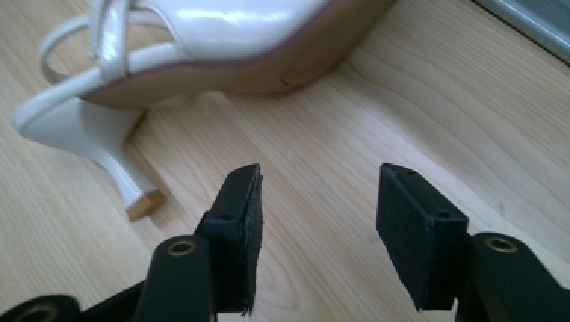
Verify: pixel (557,269) has smaller depth from the camera than pixel (192,27). No
Verify: pixel (80,88) has smaller depth from the camera than pixel (83,210). Yes
Verify: pixel (180,68) has smaller depth from the camera than pixel (513,123). Yes
Using depth, how far is pixel (80,88) from pixel (180,68)? Roughly is fine. 45 millimeters
depth of pixel (523,227)
Roughly is fine. 151 millimeters
